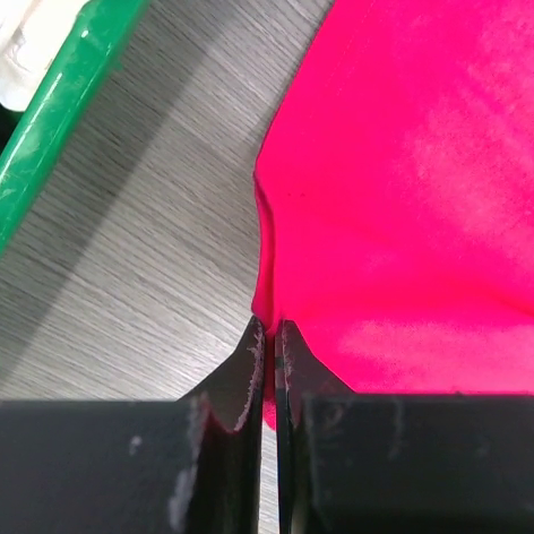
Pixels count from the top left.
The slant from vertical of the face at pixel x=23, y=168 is 88°.
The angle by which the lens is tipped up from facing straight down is 20°.
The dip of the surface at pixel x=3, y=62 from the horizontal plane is 34°.
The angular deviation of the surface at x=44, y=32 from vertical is 79°.
